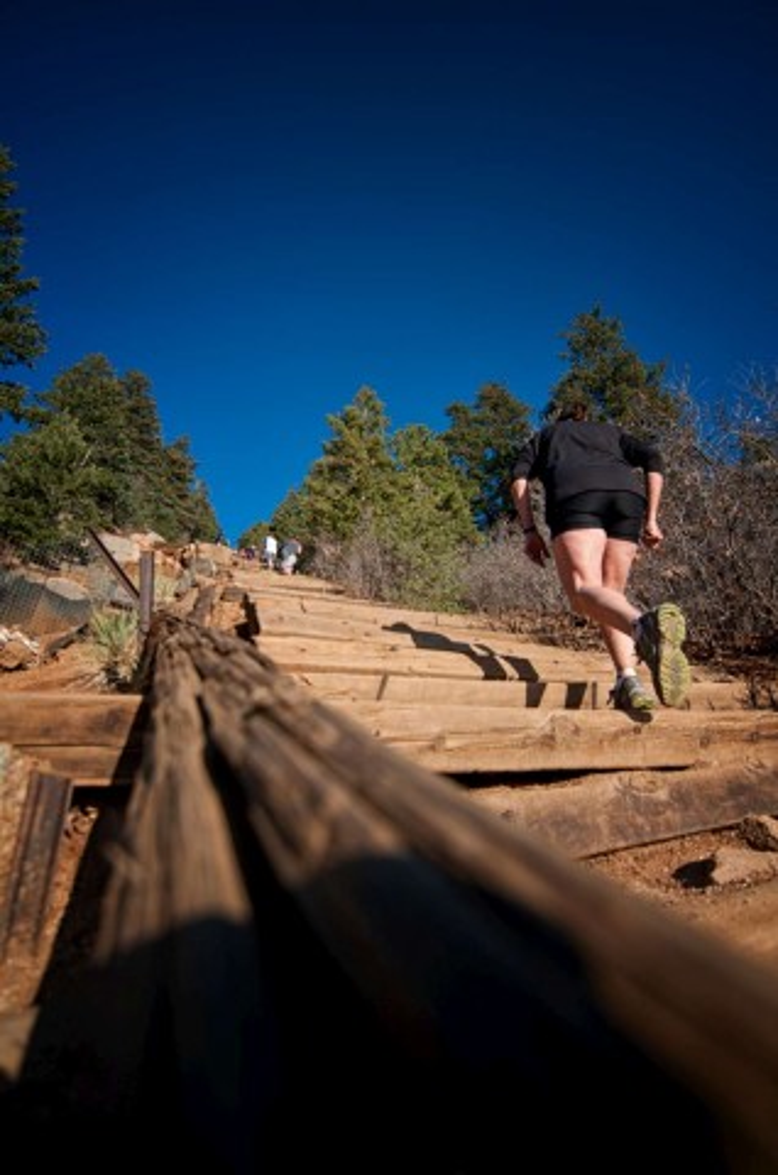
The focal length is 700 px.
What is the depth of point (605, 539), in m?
2.903
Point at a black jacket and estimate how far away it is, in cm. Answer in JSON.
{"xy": [585, 458], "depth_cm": 295.4}
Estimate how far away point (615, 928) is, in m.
0.762
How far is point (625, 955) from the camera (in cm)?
75.3
